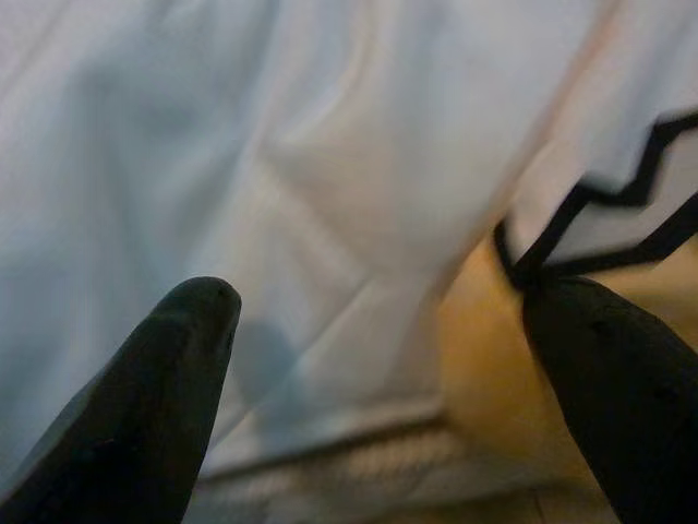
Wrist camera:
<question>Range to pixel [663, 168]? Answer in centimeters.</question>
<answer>9.7 centimetres.</answer>
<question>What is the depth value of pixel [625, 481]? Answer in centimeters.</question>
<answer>7.0 centimetres.</answer>
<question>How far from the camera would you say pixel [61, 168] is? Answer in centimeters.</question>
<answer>10.8 centimetres.</answer>
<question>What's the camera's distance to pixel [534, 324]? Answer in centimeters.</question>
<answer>9.6 centimetres.</answer>
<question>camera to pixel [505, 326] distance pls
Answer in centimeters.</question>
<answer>10.3 centimetres.</answer>
